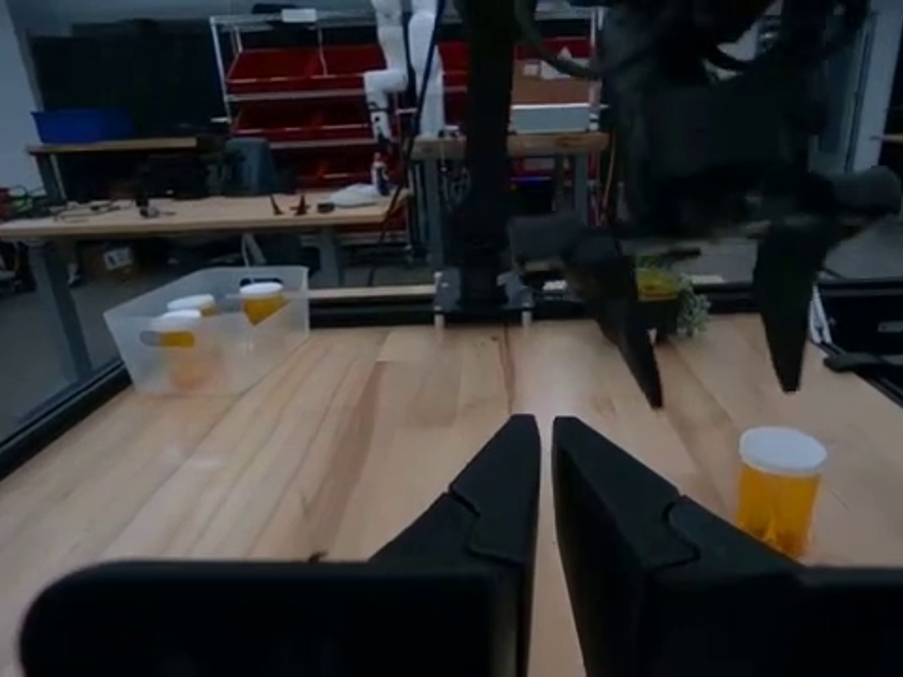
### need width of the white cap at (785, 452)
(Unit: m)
0.046 metres.

